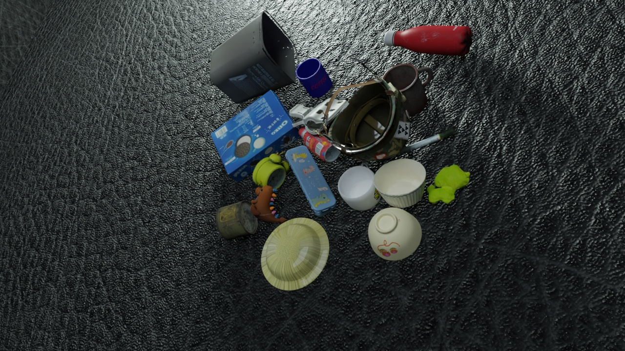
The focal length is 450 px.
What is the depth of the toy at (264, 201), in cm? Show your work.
Opposite edges: (267, 185), (267, 222)
Actual size parallel to the image plane ≈ 9.5 cm
Size in pixels = 222 - 185 = 37 px
Distance from the camera = focal length * actual size / size in pixels = 450 * 9.5 / 37 = 115.5 cm
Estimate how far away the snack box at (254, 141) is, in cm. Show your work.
Opposite edges: (221, 159), (287, 111)
Actual size parallel to the image plane ≈ 24.3 cm
Size in pixels = sqrt((287 - 221)^2 + (159 - 111)^2) = 82 px
Distance from the camera = focal length * actual size / size in pixels = 450 * 24.3 / 82 = 133.4 cm
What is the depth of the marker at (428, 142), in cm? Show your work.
Opposite edges: (400, 152), (455, 131)
Actual size parallel to the image plane ≈ 14.1 cm
Size in pixels = sqrt((455 - 400)^2 + (152 - 131)^2) = 59 px
Distance from the camera = focal length * actual size / size in pixels = 450 * 14.1 / 59 = 107.5 cm
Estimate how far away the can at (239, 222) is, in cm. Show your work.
Opposite edges: (217, 228), (257, 218)
Actual size parallel to the image plane ≈ 10.6 cm
Size in pixels = sqrt((257 - 217)^2 + (228 - 218)^2) = 41 px
Distance from the camera = focal length * actual size / size in pixels = 450 * 10.6 / 41 = 116.3 cm
